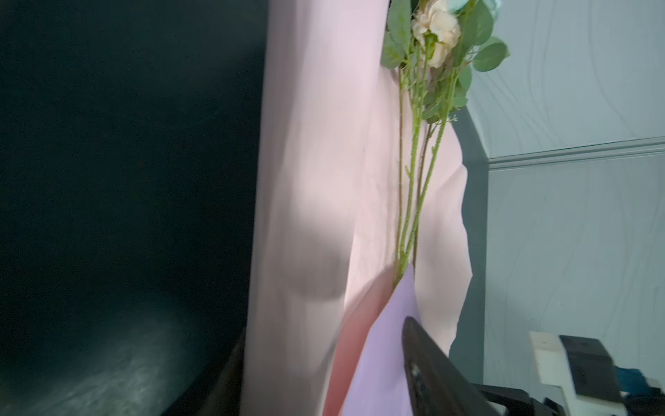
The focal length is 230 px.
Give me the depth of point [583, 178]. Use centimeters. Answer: ~62.4 centimeters
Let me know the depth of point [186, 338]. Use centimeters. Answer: ~11.9 centimeters
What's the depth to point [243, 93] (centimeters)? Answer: ~14.3 centimeters
